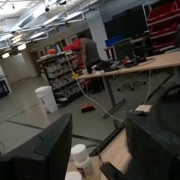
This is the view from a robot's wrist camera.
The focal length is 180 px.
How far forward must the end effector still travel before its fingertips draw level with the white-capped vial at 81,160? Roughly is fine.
Something like 19 cm.
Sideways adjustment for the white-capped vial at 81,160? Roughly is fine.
Best guess: 2 cm left.
